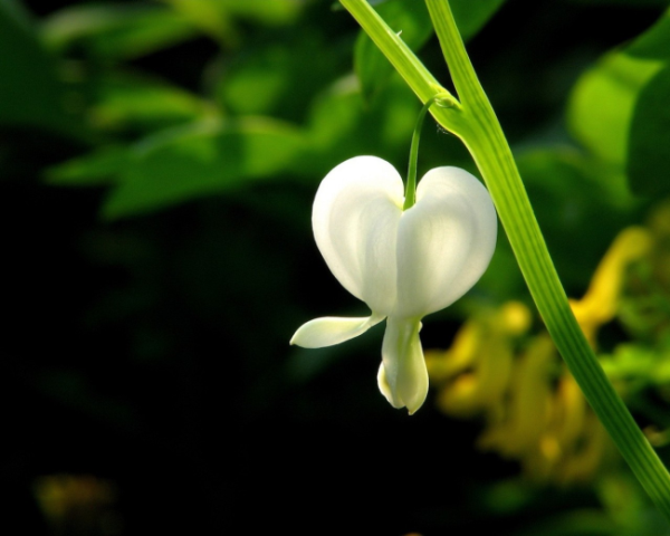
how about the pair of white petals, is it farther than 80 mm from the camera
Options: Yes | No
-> Yes
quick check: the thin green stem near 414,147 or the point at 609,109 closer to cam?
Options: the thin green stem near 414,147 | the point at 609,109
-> the thin green stem near 414,147
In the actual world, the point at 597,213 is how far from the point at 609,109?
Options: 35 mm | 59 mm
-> 35 mm
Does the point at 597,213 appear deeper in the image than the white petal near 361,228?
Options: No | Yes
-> Yes
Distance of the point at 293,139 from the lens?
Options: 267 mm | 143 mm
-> 267 mm
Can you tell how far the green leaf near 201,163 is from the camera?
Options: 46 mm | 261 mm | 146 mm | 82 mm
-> 261 mm
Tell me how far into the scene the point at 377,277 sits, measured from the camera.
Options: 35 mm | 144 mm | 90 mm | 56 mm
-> 144 mm
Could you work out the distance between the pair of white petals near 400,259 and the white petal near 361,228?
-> 6 mm
